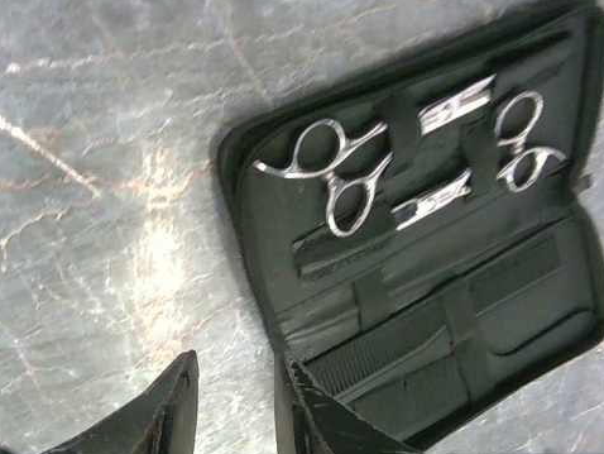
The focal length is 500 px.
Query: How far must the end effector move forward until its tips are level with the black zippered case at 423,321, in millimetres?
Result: Approx. 87 millimetres.
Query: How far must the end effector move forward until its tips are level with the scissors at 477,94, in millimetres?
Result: Approx. 144 millimetres.
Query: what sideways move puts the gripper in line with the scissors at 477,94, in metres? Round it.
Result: It comes to 0.11 metres to the right.
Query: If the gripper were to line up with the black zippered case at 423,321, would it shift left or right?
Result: That's right.
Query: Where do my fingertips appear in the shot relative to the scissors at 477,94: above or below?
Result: In the shot, the fingertips are below the scissors at 477,94.
